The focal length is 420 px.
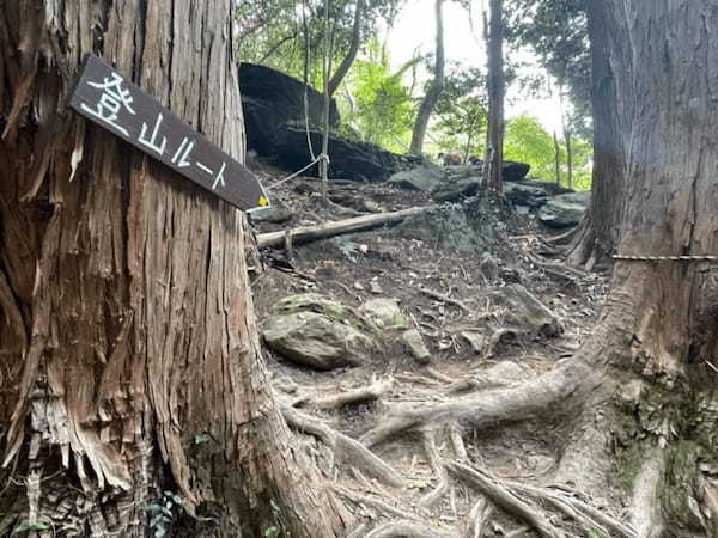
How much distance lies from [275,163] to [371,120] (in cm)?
424

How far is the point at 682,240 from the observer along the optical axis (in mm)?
2553

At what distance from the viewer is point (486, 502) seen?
2.31m

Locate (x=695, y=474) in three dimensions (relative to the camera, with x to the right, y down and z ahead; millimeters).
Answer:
(1839, 1120, 2303)

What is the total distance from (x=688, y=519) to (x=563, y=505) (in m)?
0.67

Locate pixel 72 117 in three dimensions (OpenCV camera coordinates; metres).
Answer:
(-0.76, -0.40, 1.12)

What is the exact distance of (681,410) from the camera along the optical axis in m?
2.45

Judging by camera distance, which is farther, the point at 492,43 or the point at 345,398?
the point at 492,43

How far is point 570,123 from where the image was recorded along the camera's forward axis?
14266mm

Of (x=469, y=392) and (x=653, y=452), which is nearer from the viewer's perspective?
(x=653, y=452)

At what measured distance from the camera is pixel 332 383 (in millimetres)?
3758

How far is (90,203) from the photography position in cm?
118

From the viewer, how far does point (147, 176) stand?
1.25 meters

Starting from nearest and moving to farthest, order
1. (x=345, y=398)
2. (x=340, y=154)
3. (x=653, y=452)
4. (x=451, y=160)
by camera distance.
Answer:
(x=653, y=452)
(x=345, y=398)
(x=340, y=154)
(x=451, y=160)

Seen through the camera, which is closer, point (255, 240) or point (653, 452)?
point (653, 452)

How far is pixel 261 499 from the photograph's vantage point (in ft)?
5.45

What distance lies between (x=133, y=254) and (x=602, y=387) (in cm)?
288

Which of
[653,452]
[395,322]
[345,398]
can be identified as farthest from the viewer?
[395,322]

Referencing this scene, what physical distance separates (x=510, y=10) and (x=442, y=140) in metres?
7.83

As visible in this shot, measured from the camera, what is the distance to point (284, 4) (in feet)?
31.7

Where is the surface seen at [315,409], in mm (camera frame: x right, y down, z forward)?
(-324, 1042, 3127)

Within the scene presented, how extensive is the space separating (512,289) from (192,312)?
16.4ft

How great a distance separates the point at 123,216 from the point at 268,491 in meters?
1.17
